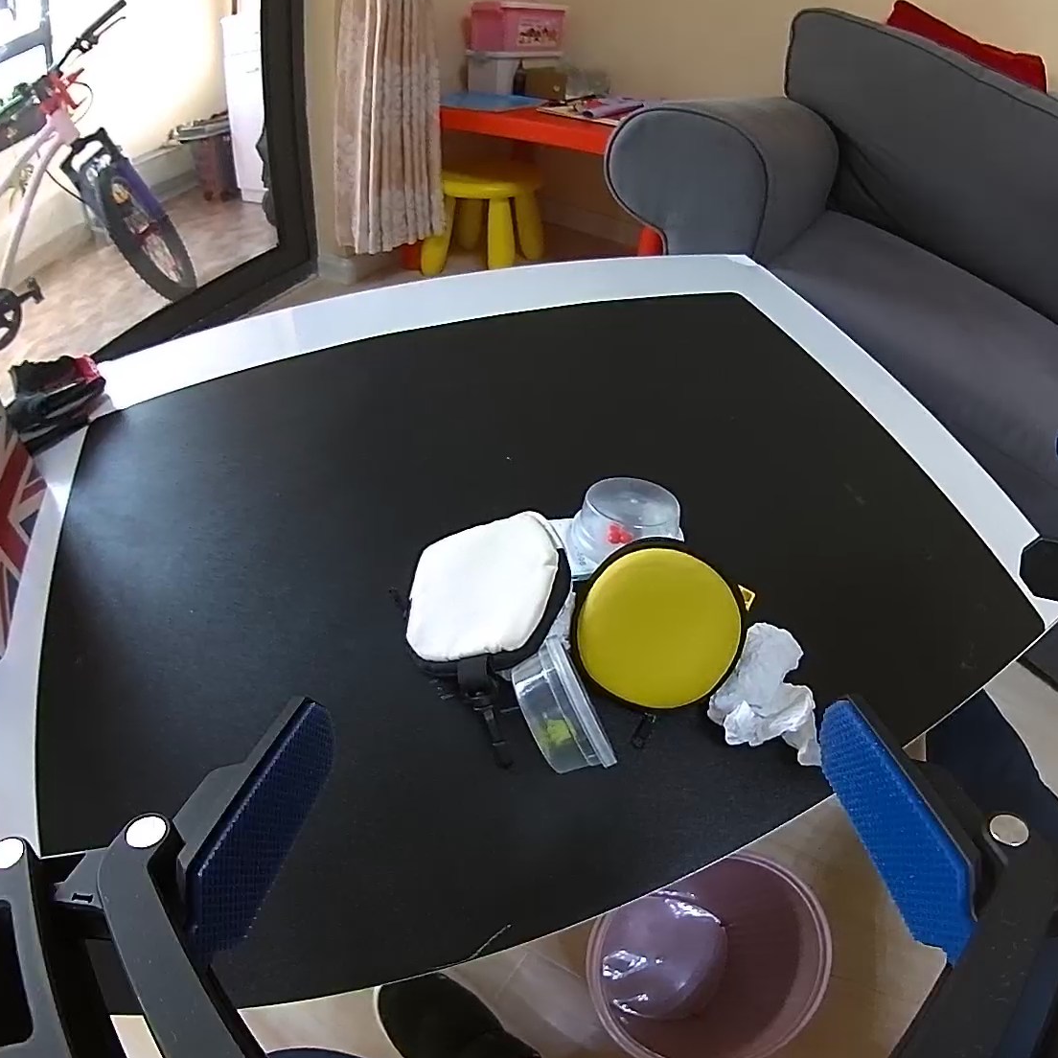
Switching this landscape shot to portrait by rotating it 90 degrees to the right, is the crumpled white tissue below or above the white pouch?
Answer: below
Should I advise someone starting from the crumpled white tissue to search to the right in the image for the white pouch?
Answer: no
